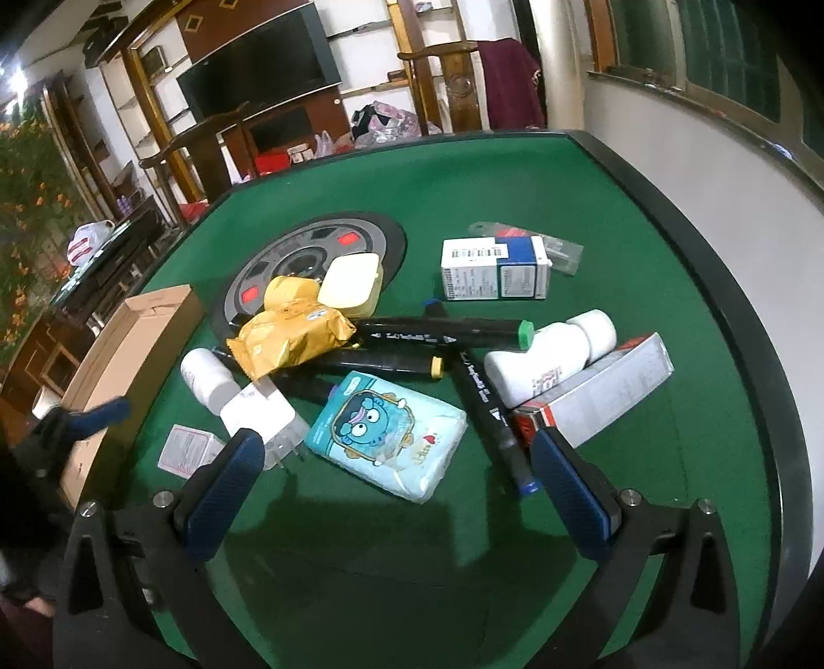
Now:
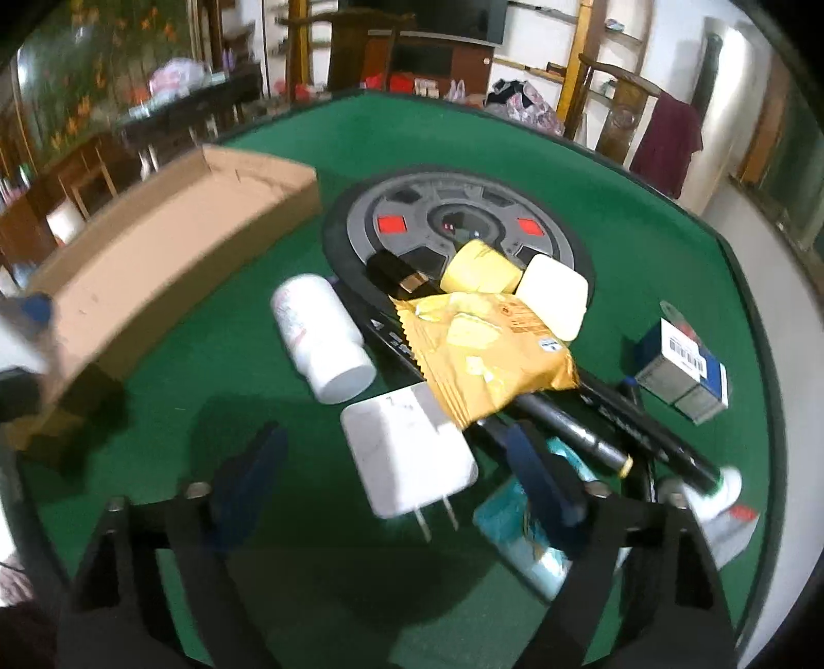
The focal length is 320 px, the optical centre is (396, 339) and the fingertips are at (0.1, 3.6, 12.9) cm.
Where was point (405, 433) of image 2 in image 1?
[250, 407]
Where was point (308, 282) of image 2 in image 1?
[193, 353]
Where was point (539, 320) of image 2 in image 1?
[316, 304]
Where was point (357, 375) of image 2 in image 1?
[226, 389]
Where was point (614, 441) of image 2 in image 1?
[419, 353]
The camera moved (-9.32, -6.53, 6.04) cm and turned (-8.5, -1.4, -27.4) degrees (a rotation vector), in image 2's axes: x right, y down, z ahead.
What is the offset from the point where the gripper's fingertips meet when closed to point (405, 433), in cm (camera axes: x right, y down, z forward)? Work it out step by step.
Same point in image 1: (250, 407)
Lens distortion: too large to triangulate
Estimated depth: about 12.5 cm
Right of the camera = (x - centre x) * depth / focal length = (405 - 396) * 12.5 / 320 = 0.4 cm
Down from the camera = (y - centre y) * depth / focal length = (433 - 339) * 12.5 / 320 = 3.7 cm
From the fingertips = (right, down, depth) - fingertips = (0.4, 3.7, 12.5) - (0.1, 3.6, 12.9) = (0.3, 0.1, -0.4) cm
Between the fingers? yes
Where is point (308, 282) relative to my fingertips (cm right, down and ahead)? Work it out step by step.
Same point in image 1: (193, 353)
Lens distortion: too large to triangulate
Estimated depth: about 15.7 cm
Right of the camera: about -4.5 cm
Down from the camera: about -2.9 cm
From the fingertips = (right, down, depth) - fingertips = (-4.5, -2.9, 15.7) - (0.1, 3.6, 12.9) = (-4.6, -6.5, 2.8) cm
Between the fingers? no
